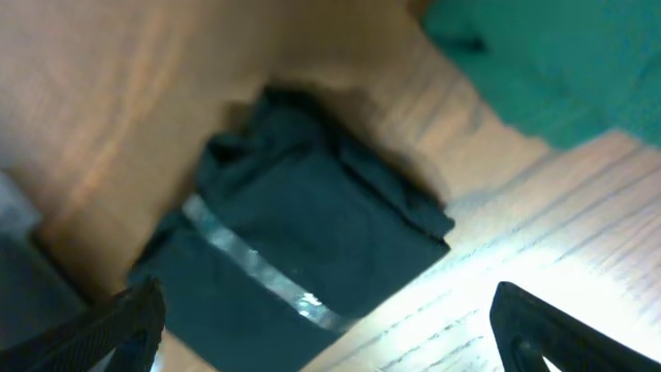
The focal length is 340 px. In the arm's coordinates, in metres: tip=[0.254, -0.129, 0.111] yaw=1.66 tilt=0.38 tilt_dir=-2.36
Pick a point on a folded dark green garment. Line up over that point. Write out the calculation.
Folded dark green garment: at (320, 222)
Where the gripper would land: (368, 226)
Error right in the image: about -0.026 m
Error up in the image: about 0.002 m
Image right, in the arm's axes = (cos(yaw), sin(yaw)) = (cos(1.66), sin(1.66)) = (-0.089, 0.996)
Image up, in the arm's axes = (-sin(yaw), cos(yaw)) = (-0.996, -0.089)
Move = error right * image right + error up * image up = -0.026 * (-0.089, 0.996) + 0.002 * (-0.996, -0.089) = (0.000, -0.026) m
New position = tip + move = (0.254, -0.129) + (0.000, -0.026) = (0.254, -0.155) m
Distance to move = sqrt(0.000^2 + (-0.026)^2) = 0.026 m
Lined up before moving (within 0.02 m)? 0.026 >= 0.02, so no
